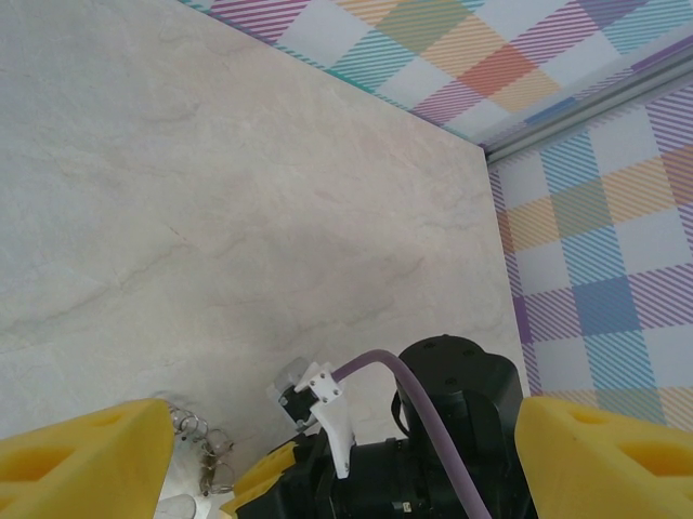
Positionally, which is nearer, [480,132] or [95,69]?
[95,69]

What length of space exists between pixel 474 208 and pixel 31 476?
0.737 meters

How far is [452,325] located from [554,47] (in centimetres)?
42.2

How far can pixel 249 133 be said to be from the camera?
459 millimetres

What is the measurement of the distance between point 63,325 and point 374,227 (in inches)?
14.16

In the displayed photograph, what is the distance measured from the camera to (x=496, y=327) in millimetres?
688

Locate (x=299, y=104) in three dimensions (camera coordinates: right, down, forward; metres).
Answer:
(-0.050, -0.192, 0.520)

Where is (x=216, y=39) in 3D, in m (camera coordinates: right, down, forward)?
(-0.136, -0.243, 0.462)

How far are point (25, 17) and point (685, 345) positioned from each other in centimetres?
87.2

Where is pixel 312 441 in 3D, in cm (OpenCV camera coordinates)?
(-2.1, 13.7, 32.0)

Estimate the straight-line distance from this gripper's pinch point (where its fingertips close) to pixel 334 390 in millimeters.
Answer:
205

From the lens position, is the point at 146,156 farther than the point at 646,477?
Yes

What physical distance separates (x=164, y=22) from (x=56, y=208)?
230 millimetres

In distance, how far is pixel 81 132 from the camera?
345 mm

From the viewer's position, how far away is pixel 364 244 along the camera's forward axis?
0.531 meters

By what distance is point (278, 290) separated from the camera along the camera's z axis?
0.431 m

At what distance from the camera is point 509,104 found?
0.720 meters

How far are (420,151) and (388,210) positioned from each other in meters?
0.152

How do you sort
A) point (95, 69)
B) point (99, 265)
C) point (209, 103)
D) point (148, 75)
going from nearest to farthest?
point (99, 265), point (95, 69), point (148, 75), point (209, 103)

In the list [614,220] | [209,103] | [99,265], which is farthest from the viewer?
[614,220]

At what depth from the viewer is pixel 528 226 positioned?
81.5 cm

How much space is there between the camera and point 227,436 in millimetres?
360

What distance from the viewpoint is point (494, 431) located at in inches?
8.76

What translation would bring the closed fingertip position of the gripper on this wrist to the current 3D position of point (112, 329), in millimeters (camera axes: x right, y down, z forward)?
(-175, 17, 230)

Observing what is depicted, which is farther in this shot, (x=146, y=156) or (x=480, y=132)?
(x=480, y=132)

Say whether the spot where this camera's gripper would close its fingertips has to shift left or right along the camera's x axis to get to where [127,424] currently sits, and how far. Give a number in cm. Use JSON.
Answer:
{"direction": "left", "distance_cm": 4.0}

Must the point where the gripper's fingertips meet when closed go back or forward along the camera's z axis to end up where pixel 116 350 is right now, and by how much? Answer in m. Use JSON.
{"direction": "forward", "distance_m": 0.228}
